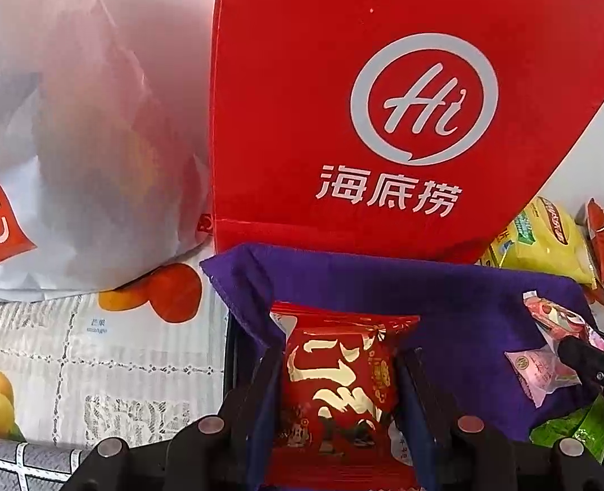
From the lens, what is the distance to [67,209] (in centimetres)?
15.4

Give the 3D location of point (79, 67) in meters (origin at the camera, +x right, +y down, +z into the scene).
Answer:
(-0.109, -0.086, 0.125)

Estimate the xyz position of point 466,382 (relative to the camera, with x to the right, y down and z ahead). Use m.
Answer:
(0.122, 0.102, 0.223)

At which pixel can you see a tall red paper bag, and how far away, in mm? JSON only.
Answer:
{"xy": [391, 77], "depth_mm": 156}

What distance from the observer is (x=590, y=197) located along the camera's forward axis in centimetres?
39.0

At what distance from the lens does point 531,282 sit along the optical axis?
268 millimetres

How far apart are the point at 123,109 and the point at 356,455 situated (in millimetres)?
198

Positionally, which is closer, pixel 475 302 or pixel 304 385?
pixel 304 385

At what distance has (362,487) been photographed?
0.08m

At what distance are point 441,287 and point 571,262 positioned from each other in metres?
0.19

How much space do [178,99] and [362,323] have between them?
0.24 meters

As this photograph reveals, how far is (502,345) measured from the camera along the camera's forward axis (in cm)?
24.8

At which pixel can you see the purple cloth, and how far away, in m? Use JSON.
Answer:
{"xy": [345, 280], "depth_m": 0.248}

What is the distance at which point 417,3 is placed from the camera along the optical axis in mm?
123

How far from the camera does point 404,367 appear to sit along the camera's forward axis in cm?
9.8

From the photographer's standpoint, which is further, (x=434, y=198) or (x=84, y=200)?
(x=434, y=198)

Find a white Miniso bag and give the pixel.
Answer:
(7, 133)

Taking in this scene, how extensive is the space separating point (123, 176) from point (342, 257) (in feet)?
0.51

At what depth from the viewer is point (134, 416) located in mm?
180

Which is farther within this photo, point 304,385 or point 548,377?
point 548,377

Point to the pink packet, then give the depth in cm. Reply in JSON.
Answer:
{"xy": [551, 316], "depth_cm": 16.6}
